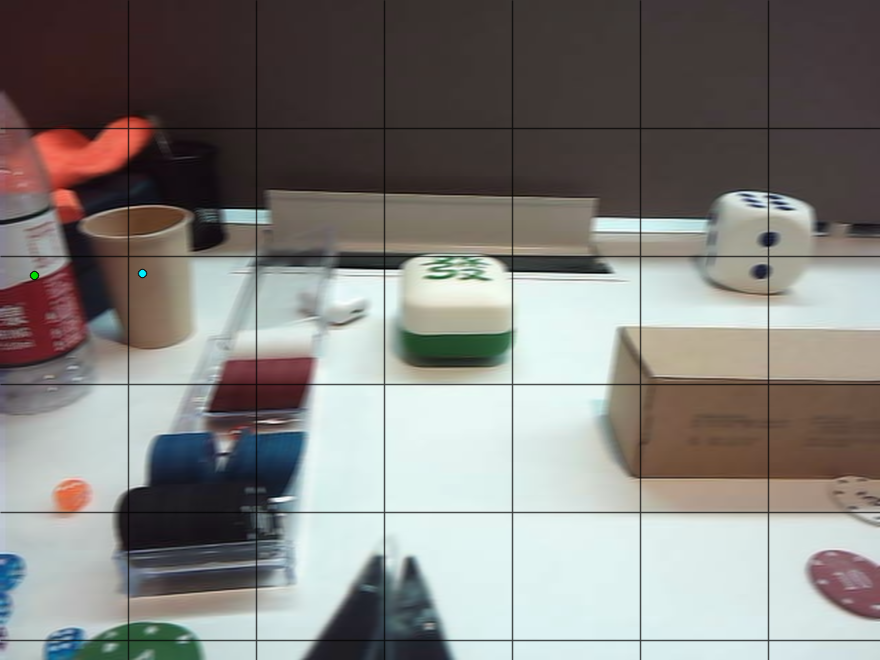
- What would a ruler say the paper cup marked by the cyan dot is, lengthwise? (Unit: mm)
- 109 mm
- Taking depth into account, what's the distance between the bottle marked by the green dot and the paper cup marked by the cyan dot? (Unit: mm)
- 84 mm
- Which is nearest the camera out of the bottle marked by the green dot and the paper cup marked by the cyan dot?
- The bottle
